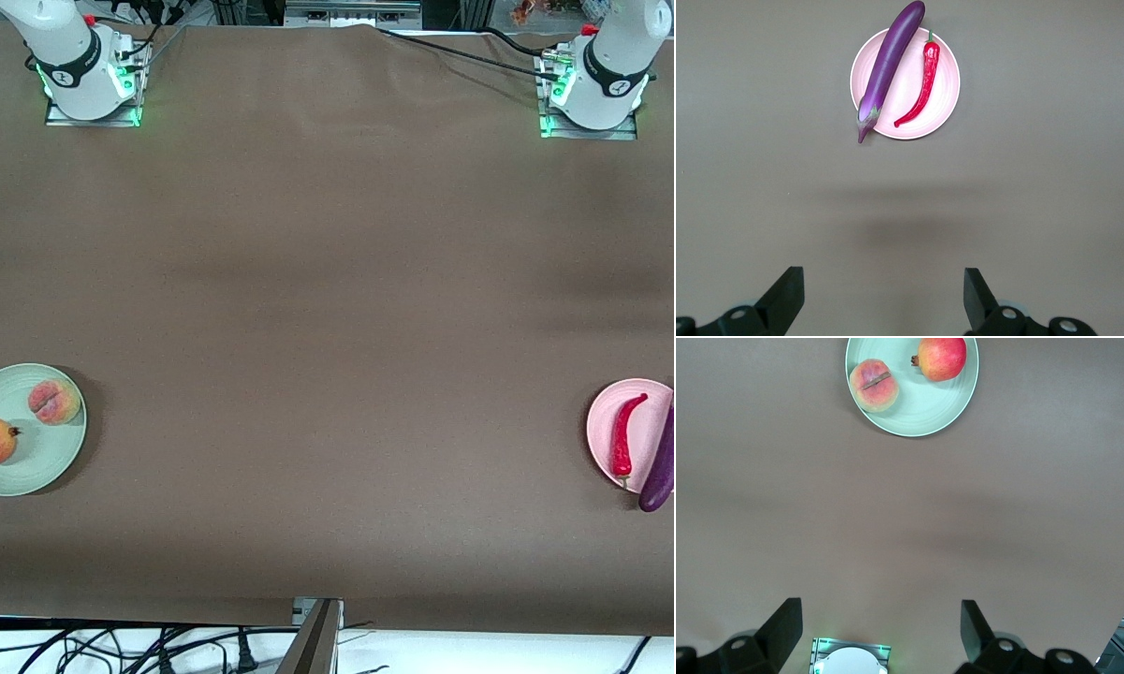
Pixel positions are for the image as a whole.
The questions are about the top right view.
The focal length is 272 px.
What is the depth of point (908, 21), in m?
0.434
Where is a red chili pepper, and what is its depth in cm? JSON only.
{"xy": [924, 87], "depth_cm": 48.6}
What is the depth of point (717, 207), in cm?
55.6
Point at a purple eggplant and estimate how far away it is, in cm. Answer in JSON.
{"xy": [885, 65], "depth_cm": 44.7}
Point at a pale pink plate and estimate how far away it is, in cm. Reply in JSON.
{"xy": [948, 79], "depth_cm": 48.8}
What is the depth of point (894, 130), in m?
0.508
